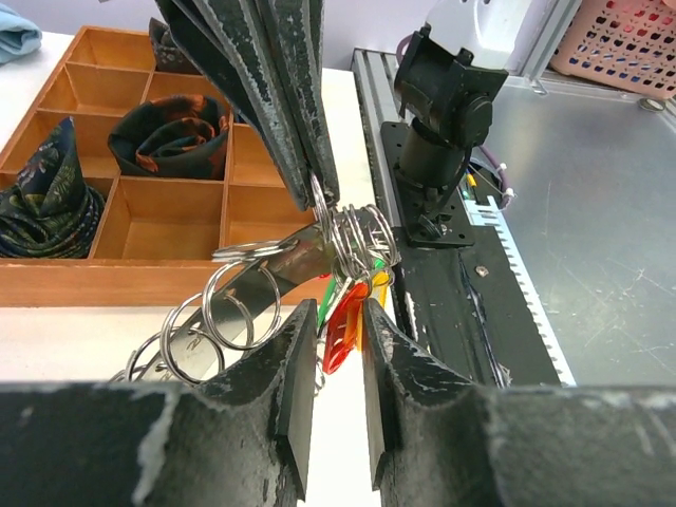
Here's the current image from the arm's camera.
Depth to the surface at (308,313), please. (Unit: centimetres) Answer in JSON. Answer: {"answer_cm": 12.6}
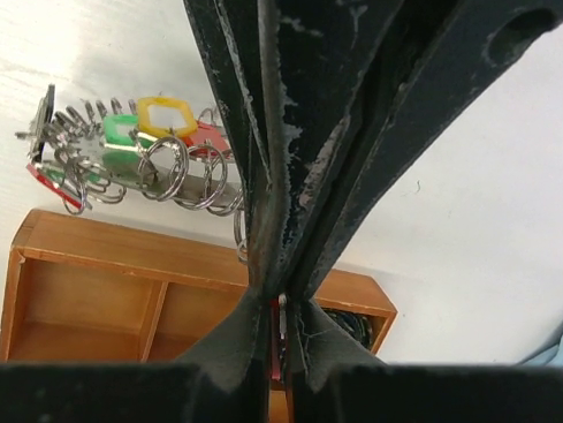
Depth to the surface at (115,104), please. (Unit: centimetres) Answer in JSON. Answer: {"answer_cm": 27.2}
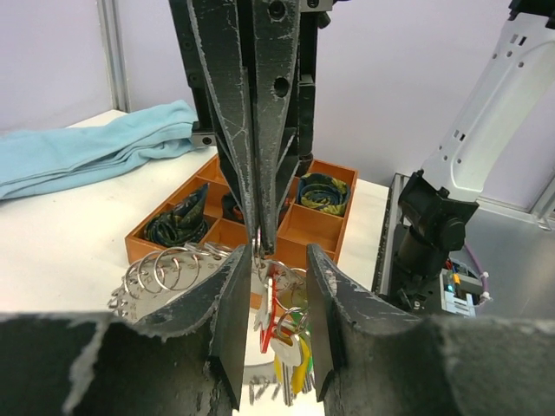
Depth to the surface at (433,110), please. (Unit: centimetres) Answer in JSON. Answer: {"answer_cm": 66.5}
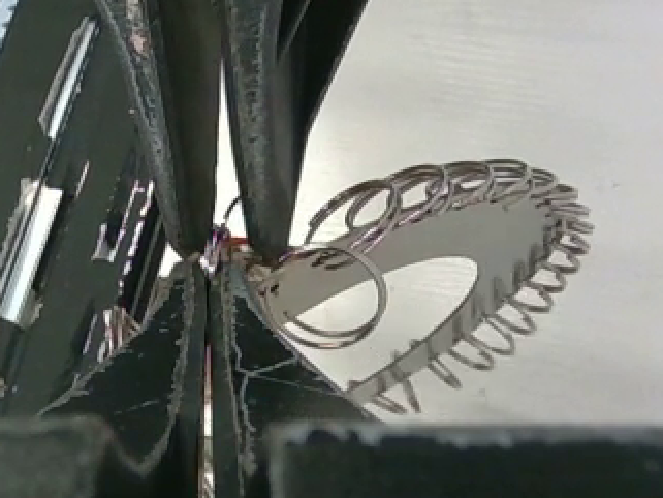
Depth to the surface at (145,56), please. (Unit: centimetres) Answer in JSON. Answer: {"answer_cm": 13.7}
